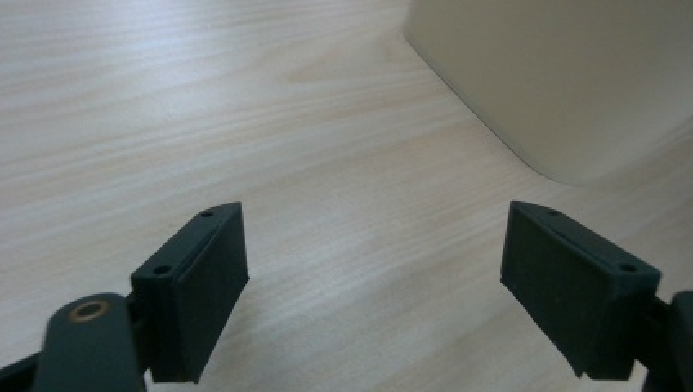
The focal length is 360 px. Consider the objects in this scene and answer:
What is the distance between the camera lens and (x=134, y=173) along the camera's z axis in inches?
5.29

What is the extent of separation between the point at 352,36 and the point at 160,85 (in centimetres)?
10.5

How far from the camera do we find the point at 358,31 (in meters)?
0.20

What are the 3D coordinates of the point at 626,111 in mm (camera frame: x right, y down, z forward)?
(103, -31, 129)

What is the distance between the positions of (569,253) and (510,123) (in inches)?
4.35

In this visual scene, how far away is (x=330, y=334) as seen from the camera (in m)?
0.11

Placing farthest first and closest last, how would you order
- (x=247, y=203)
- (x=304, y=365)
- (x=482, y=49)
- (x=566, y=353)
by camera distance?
(x=482, y=49) → (x=247, y=203) → (x=304, y=365) → (x=566, y=353)

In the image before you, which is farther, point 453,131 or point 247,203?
point 453,131

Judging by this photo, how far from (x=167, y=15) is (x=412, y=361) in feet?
0.67

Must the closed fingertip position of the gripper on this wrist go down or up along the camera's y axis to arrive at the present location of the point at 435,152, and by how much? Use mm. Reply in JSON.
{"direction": "up", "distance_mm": 28}

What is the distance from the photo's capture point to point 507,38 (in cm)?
15.1

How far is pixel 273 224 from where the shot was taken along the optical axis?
132mm

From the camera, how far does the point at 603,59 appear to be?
12.4 centimetres

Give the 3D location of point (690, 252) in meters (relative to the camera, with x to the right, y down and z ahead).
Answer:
(0.151, 0.025, 0.155)

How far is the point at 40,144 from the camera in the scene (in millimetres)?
135

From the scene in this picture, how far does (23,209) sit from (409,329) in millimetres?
138

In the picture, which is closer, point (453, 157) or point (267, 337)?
point (267, 337)

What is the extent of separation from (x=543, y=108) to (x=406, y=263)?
0.09m

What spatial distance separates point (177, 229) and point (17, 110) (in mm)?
87

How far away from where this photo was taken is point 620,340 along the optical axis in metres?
0.07

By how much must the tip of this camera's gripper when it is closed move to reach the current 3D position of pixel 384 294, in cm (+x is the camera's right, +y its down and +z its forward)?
(0.4, 2.7, 1.0)

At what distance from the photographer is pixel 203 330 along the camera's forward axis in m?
0.07

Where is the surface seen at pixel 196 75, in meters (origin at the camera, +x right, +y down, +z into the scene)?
(-0.071, -0.057, 0.167)

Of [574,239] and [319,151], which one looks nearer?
[574,239]

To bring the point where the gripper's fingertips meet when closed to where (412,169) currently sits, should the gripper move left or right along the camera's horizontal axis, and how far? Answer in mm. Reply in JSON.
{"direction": "right", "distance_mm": 20}

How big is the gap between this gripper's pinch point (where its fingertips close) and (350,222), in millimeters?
25

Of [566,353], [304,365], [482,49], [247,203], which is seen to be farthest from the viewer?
[482,49]
